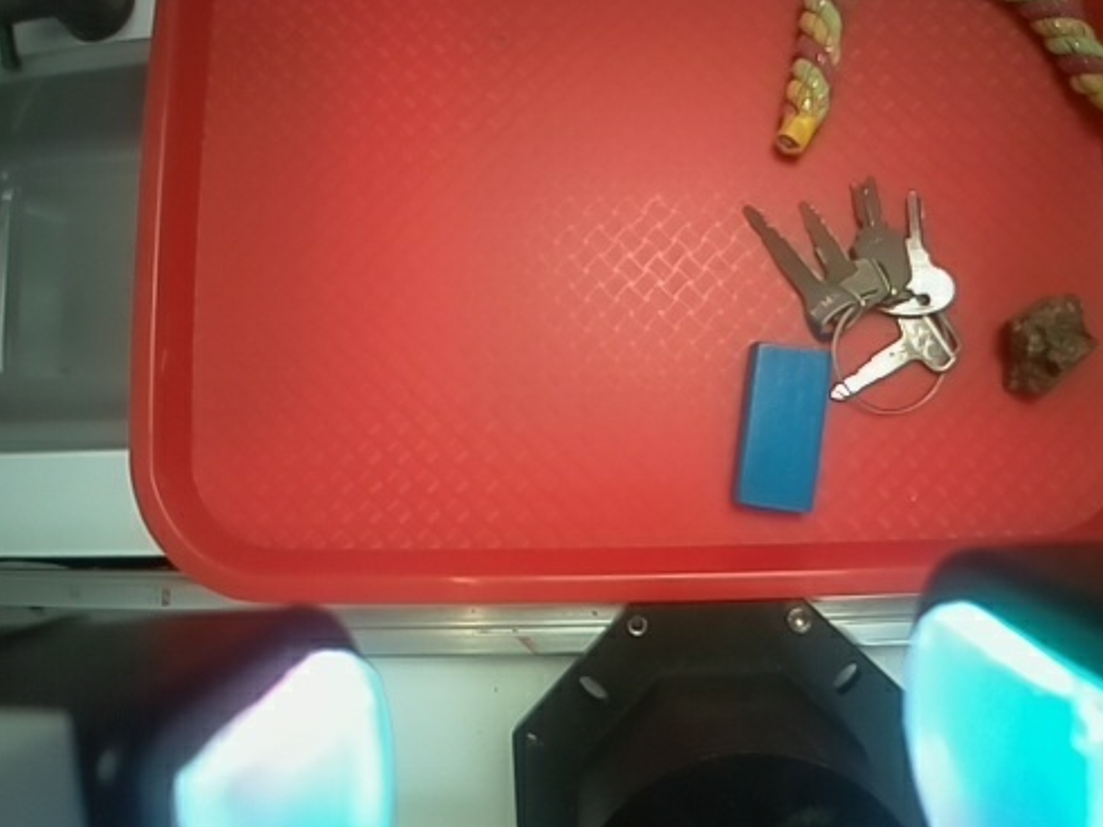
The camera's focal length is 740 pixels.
How far is the rock at pixel column 1047, row 344 from me, looking through this camera (cm)?
=> 28.6
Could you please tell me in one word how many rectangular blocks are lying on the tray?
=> One
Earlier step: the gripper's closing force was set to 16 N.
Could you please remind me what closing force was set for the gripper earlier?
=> 16 N
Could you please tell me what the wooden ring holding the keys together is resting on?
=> The ring holding the keys is a thin metal one rather than wooden, and it is resting on the tray.
Tell me the width of the rock at pixel column 1047, row 344 in the real world. Measure in cm.
=> 3.5
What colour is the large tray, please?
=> Bright red
Please compute the straight-line distance between the rock at pixel column 1047, row 344 and the keys at pixel column 868, row 286. Measure in cm.
=> 7.3
